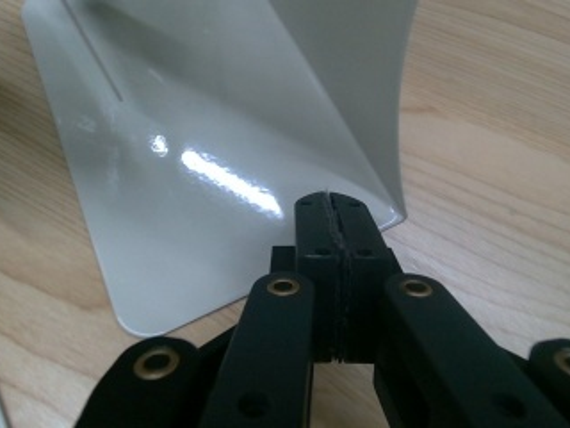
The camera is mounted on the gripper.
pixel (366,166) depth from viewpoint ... 11cm
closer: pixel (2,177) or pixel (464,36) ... pixel (2,177)
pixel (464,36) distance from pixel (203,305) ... 14cm
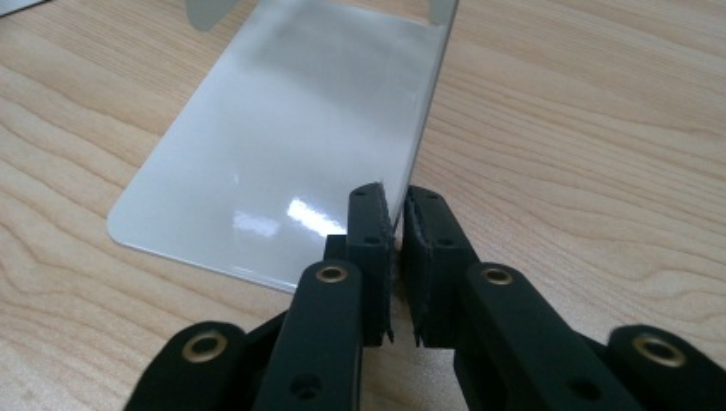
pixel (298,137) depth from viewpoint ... 13cm
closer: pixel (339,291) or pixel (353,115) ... pixel (339,291)
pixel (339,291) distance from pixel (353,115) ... 9cm
